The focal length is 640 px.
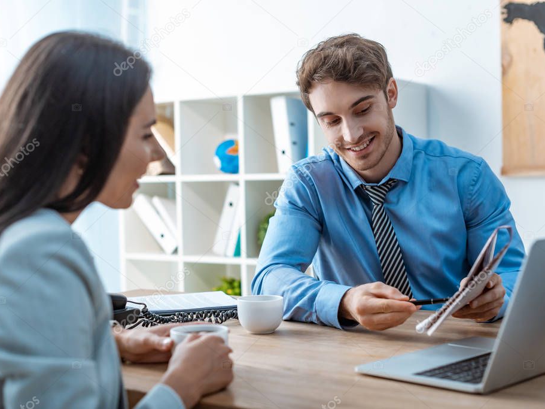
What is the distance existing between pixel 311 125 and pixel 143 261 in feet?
4.37

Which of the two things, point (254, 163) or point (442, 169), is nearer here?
point (442, 169)

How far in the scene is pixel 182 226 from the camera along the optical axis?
3233mm

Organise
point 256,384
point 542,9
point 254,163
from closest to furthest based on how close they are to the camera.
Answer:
point 256,384
point 542,9
point 254,163

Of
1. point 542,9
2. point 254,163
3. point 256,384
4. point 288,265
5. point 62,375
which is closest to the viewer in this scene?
point 62,375

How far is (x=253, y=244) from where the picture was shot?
122 inches

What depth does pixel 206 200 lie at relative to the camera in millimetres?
3354

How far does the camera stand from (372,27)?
2916 mm

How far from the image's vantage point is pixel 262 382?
98 cm

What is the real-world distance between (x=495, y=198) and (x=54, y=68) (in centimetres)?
119

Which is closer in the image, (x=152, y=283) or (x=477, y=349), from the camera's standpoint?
(x=477, y=349)

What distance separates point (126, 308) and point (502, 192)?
100 cm

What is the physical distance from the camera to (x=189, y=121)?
324cm

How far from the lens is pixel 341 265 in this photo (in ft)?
5.63

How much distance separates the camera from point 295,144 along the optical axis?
9.50 feet

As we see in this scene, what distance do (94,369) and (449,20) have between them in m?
2.36

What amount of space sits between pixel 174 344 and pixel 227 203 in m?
2.10

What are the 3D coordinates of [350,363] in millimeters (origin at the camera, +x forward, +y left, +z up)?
(1057, -128, -261)

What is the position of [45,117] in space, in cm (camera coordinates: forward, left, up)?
(87, 31, 12)

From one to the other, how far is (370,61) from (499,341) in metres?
1.00

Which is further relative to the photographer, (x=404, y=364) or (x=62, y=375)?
(x=404, y=364)

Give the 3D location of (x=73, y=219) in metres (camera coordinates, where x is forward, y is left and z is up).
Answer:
(0.96, 0.30, -0.02)

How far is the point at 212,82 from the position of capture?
11.4 feet
